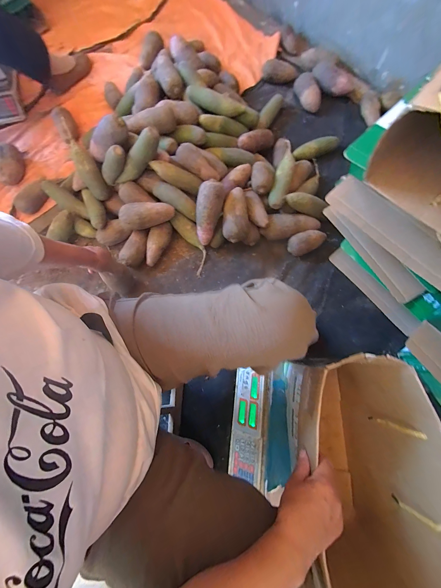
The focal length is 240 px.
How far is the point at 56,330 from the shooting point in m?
0.22

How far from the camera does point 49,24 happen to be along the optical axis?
1007 millimetres

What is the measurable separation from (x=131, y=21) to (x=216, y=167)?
0.99 m

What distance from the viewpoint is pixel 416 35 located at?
0.77 metres

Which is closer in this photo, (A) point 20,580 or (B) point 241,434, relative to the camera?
(A) point 20,580

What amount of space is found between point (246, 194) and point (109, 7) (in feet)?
3.83

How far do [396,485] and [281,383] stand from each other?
0.906 feet

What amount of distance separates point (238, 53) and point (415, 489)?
152.0 cm

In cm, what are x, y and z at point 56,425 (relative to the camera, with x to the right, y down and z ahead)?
(-14.3, 11.4, 20.7)

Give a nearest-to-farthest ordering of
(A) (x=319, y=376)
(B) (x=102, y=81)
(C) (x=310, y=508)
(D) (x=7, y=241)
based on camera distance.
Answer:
(D) (x=7, y=241) < (C) (x=310, y=508) < (A) (x=319, y=376) < (B) (x=102, y=81)

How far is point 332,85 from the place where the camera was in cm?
87.9

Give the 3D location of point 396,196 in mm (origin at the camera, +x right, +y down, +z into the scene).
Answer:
(306, -169, 414)

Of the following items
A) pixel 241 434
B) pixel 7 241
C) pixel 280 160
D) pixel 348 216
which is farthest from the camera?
pixel 280 160

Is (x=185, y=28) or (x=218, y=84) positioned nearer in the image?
(x=218, y=84)

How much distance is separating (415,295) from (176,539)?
716 millimetres

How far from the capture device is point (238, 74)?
3.524 feet

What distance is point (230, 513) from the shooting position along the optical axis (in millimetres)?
349

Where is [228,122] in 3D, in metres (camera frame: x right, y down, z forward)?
(0.028, -0.578, 0.804)

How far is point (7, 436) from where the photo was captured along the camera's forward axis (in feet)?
0.57

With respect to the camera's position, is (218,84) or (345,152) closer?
(345,152)

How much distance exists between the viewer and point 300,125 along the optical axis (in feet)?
3.06

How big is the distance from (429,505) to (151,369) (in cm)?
48.7

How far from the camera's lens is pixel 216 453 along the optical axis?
0.65m
